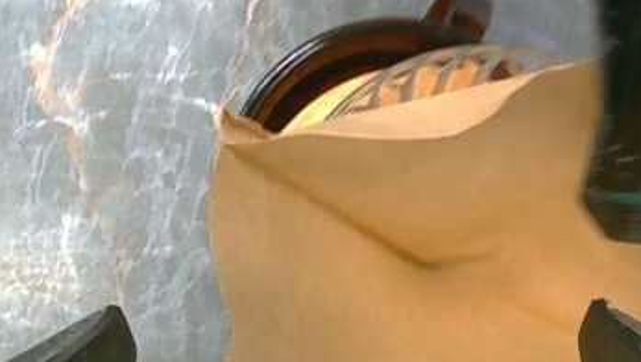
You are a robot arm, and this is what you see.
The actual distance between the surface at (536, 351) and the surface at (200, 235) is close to 175 millimeters.
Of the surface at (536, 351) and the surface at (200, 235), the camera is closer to the surface at (536, 351).
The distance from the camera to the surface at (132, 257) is 306 millimeters.
